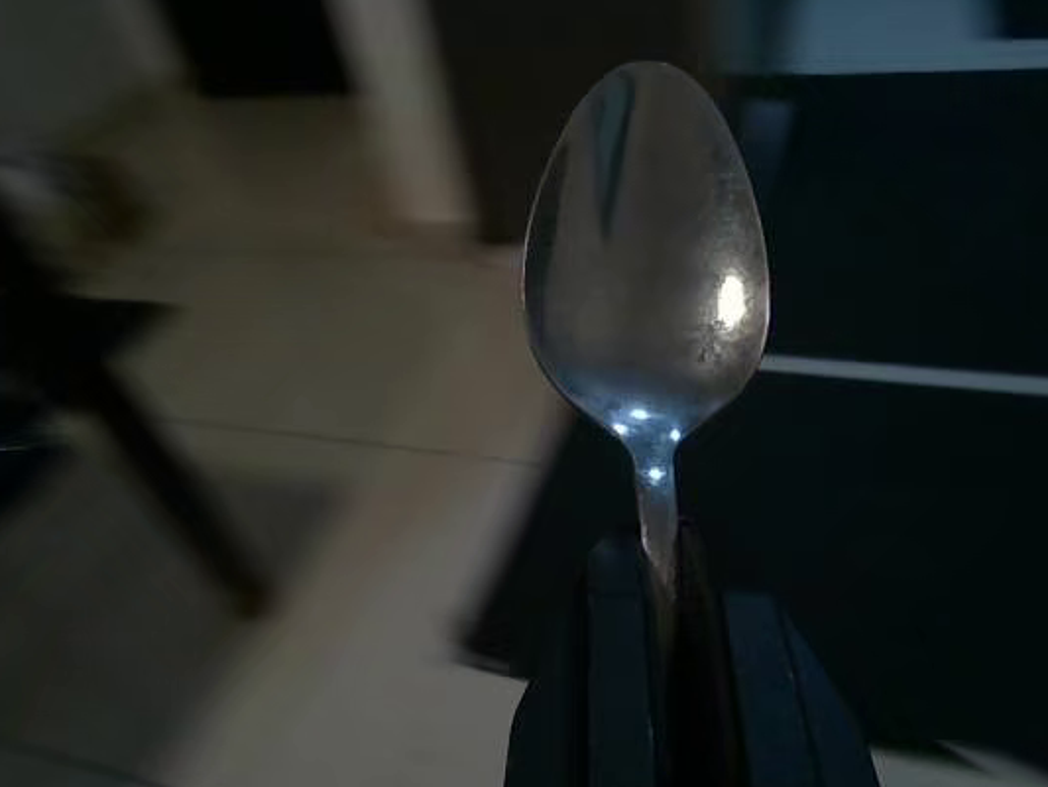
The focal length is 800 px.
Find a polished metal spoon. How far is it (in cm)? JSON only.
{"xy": [645, 260], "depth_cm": 12.5}
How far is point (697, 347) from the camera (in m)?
0.12
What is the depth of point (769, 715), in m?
0.07
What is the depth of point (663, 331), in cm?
12.3
